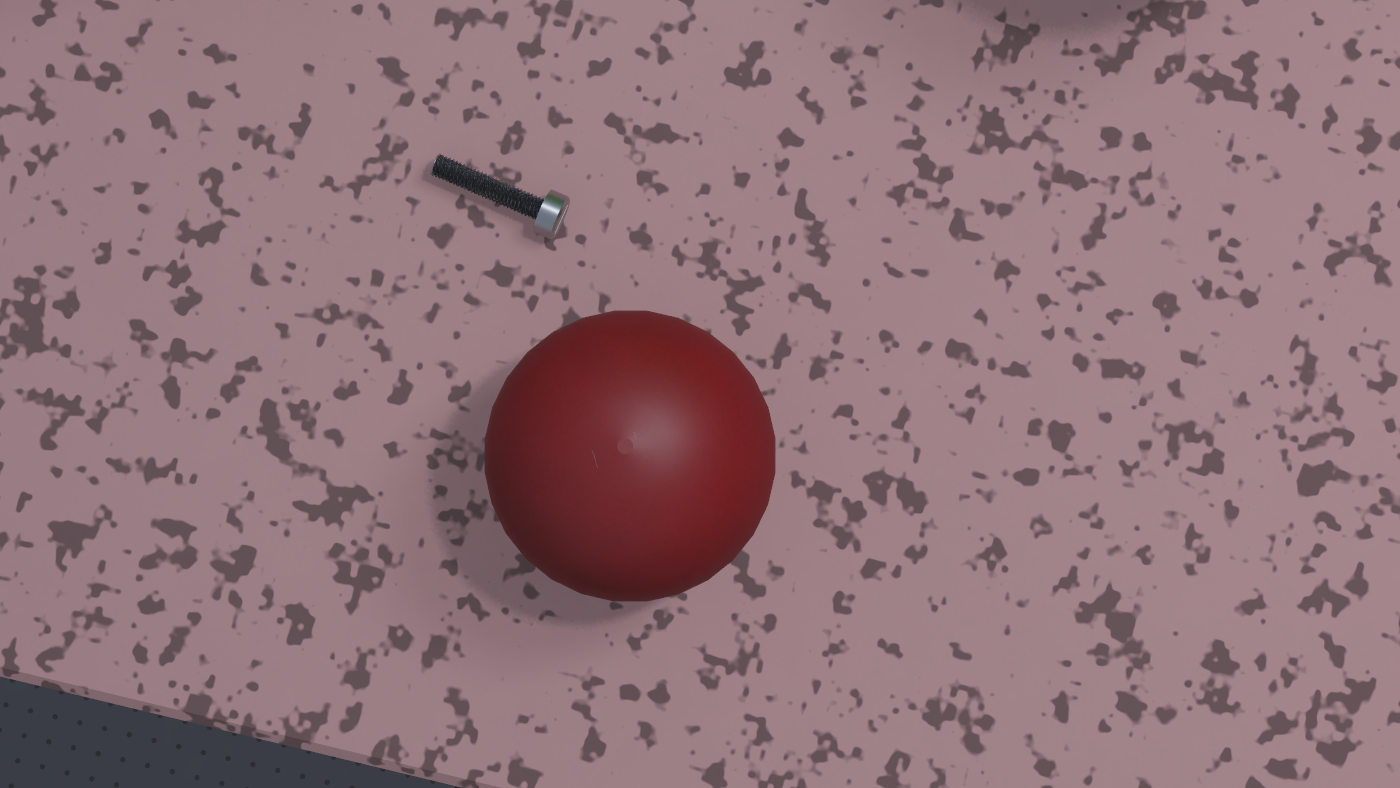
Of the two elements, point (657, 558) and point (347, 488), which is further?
point (347, 488)

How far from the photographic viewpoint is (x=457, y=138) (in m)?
0.567

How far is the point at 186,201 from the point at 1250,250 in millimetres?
220

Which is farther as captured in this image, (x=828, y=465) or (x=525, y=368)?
(x=828, y=465)

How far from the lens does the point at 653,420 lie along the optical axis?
50.5 cm

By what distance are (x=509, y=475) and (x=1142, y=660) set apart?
0.452 feet

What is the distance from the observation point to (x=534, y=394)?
0.513 m

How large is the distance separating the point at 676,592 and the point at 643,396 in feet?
0.139

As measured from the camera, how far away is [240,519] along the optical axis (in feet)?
1.838

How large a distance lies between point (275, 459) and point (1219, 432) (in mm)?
193

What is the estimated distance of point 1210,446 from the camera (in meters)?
0.559

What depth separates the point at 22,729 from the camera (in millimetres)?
1342

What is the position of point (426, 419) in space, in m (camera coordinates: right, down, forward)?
(-0.056, 0.005, 0.562)

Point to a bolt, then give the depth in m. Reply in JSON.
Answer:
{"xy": [506, 195], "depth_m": 0.559}

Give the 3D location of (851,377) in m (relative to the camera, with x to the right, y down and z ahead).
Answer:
(0.031, -0.003, 0.561)

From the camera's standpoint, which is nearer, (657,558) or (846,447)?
(657,558)

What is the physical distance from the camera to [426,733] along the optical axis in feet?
1.824

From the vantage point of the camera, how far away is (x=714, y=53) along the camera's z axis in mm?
568
